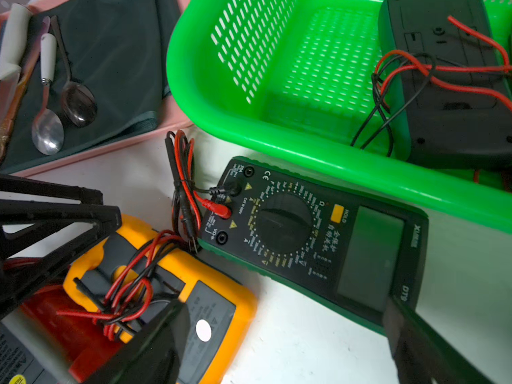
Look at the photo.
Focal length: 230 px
Input: If you crop this photo a little at a time from the top edge, which of the orange-red multimeter at <219, 302> or the dark green multimeter at <338, 243> gets cut off first?
Output: the dark green multimeter
Input: If you pull the dark green multimeter at <338, 243> toward the centre of the photo, on which side of it are you, right or left?
Output: left
Input: From the camera's view, a person staring at the orange-red multimeter at <219, 302> hears 'look at the dark green multimeter at <338, 243>'. Which way do they turn, left or right?
Output: right
Input: Sorting the dark green multimeter at <338, 243> and the orange-red multimeter at <219, 302> by pixel row counted from the top, smallest first, which ends up first in the list: the dark green multimeter at <338, 243> or the orange-red multimeter at <219, 302>?
Output: the dark green multimeter
